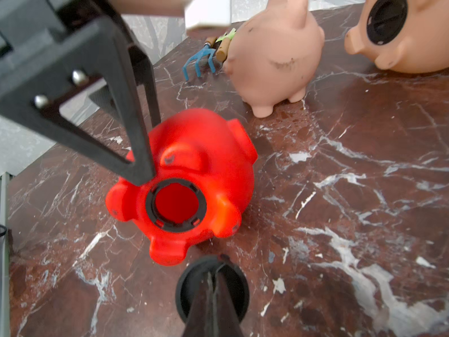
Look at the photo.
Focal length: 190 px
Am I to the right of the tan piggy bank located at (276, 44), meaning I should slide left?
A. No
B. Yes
A
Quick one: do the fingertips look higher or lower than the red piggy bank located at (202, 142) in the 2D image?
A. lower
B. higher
A
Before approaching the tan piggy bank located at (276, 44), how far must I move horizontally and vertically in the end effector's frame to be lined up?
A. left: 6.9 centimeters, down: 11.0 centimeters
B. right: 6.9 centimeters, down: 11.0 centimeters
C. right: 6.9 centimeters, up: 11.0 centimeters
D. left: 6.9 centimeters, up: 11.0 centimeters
C
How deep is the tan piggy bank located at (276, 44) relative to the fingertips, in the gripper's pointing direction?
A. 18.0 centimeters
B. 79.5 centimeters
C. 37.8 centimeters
A
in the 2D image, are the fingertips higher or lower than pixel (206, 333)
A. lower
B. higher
B
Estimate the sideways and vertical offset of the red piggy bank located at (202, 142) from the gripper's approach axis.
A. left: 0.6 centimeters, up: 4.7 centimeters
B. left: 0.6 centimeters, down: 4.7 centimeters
A
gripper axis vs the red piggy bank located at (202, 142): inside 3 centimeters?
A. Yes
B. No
B
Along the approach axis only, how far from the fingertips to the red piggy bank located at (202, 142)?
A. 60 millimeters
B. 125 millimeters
A
